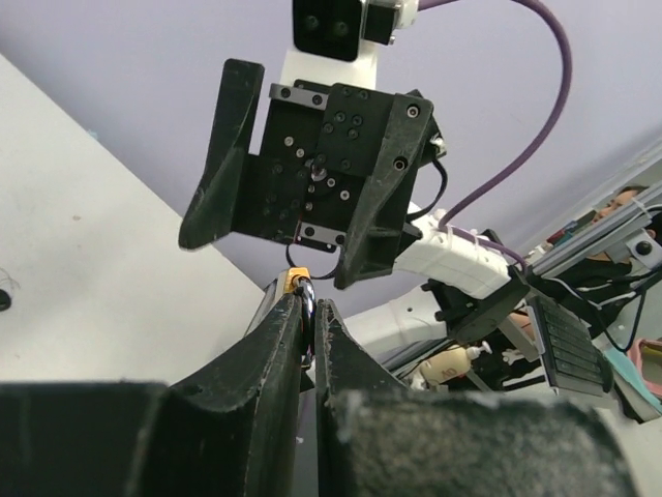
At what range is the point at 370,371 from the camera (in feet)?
0.276

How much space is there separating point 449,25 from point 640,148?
39.9 centimetres

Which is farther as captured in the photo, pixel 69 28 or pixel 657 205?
pixel 69 28

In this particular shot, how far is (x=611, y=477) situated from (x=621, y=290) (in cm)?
81.3

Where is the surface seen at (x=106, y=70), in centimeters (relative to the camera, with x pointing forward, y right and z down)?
(78.8, -40.1, -31.6)

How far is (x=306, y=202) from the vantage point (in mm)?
277

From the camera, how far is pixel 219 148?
0.763ft

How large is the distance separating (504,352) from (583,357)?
61.2 cm

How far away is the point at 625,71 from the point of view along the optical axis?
0.728m

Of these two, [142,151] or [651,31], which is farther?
[142,151]

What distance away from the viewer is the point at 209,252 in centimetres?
83.7

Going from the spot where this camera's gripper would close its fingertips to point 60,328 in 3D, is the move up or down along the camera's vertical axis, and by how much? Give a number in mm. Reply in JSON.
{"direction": "down", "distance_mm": 79}

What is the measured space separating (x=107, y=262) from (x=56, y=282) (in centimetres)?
8.5

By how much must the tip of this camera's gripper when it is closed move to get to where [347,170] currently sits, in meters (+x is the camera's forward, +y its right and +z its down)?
(0.117, 0.017, -0.065)

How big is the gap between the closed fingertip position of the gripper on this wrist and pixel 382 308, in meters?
0.476

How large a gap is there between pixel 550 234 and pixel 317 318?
85.0 centimetres

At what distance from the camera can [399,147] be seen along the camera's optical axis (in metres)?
0.239

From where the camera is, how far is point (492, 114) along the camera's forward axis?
0.771 meters

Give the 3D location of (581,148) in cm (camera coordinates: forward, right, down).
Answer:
(78.7, 43.9, -17.5)

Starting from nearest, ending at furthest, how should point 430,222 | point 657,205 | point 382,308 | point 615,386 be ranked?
point 430,222
point 382,308
point 657,205
point 615,386

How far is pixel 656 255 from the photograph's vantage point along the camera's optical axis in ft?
2.293

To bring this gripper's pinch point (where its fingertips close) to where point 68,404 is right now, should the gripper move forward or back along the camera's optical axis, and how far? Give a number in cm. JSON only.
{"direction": "back", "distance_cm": 11.7}

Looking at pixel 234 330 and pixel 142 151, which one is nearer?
pixel 234 330

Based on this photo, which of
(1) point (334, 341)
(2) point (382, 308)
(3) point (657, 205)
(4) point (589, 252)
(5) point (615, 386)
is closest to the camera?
(1) point (334, 341)

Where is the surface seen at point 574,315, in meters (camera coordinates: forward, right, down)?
(0.892, 0.485, 0.133)

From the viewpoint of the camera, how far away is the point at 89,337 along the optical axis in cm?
55.7

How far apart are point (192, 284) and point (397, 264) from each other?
1.417 ft
